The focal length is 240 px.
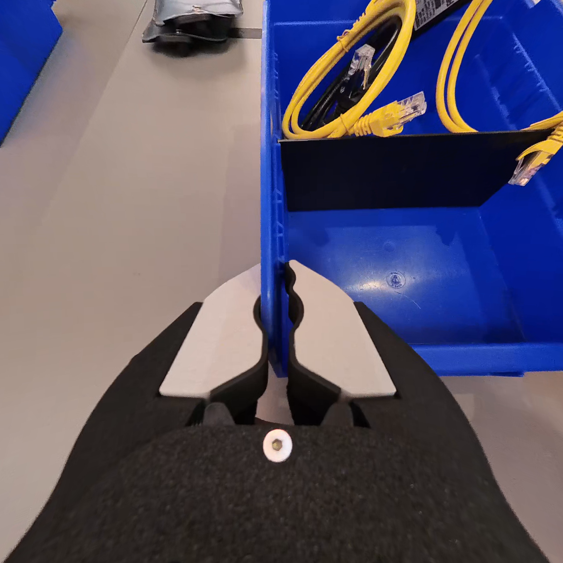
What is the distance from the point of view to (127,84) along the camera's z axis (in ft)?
0.986

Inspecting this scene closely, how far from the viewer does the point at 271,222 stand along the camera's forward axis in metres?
0.119

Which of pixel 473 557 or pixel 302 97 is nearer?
pixel 473 557

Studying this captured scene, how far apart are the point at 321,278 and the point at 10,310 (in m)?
0.267

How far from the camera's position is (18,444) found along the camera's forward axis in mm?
167

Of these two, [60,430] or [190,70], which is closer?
[60,430]

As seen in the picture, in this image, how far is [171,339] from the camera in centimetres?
7.8

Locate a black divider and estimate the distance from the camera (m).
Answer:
(396, 170), 0.183 m

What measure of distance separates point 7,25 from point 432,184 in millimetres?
549

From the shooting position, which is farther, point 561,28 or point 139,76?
point 139,76

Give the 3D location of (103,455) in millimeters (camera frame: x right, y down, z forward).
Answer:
(-38, 37, 51)

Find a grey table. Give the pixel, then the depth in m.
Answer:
[122, 213], 0.234 m

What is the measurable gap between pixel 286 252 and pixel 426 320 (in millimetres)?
127

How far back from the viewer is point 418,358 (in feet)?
0.237

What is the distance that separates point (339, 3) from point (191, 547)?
32.2 cm

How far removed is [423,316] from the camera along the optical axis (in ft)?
0.629

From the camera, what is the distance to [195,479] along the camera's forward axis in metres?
0.044

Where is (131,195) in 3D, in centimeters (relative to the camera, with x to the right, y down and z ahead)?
(-15.3, -8.8, 24.1)

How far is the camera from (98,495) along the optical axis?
42mm
